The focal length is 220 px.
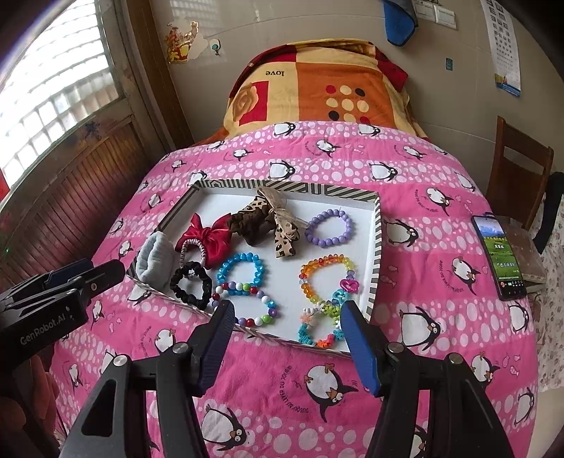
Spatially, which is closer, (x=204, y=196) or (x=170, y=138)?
(x=204, y=196)

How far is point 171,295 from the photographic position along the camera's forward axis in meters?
0.267

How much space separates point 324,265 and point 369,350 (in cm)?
19.6

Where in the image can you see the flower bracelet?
(319, 330)

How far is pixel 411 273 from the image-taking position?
239 mm

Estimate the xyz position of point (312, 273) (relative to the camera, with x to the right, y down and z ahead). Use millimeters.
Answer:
(35, 28, 261)

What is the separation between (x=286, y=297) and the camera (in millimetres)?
247

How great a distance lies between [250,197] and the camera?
14.65 inches

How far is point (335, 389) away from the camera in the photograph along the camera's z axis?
0.575 ft

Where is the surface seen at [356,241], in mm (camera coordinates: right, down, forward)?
(98, -12, 281)

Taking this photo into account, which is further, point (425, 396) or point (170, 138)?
point (170, 138)

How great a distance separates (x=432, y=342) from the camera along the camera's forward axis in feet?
0.595

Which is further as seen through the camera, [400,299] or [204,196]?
[204,196]

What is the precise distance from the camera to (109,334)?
23.9 centimetres

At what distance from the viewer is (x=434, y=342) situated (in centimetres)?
18.1

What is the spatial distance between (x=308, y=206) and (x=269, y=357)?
227mm

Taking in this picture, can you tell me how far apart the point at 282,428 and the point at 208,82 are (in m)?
0.939

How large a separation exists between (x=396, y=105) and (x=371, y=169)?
0.949ft
